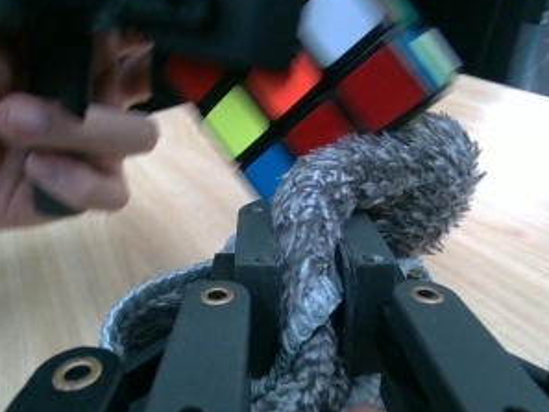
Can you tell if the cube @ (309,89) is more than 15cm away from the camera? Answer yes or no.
no
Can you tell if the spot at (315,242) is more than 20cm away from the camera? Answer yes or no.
no
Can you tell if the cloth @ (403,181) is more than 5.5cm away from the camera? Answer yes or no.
yes
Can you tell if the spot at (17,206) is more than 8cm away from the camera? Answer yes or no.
yes
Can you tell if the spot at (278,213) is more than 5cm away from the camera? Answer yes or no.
yes
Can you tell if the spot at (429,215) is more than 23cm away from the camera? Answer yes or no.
no
